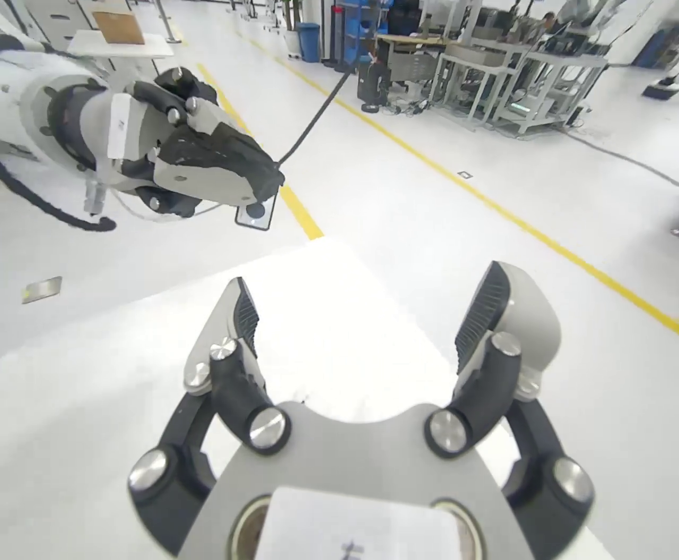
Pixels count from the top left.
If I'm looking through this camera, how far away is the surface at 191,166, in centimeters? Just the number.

11.3

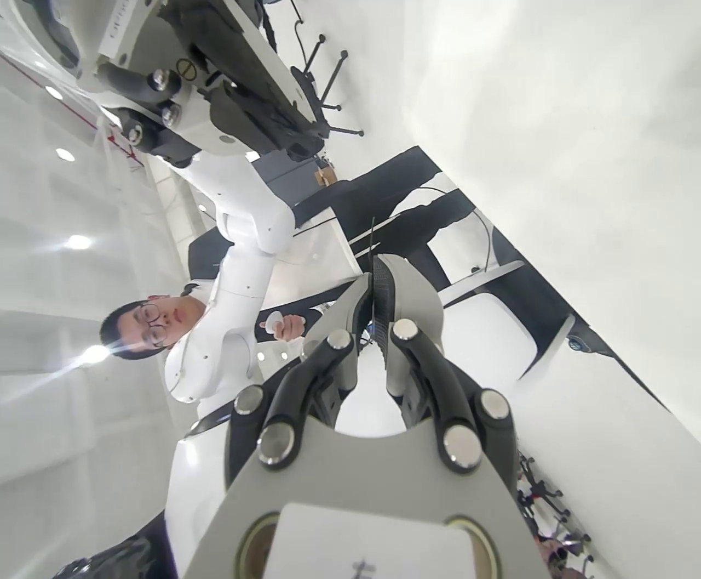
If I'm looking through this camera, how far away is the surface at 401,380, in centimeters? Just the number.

8.6

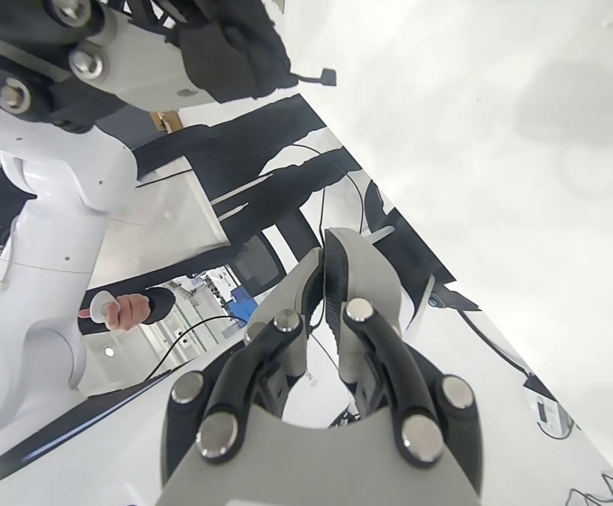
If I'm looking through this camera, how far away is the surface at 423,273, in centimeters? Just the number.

78.2

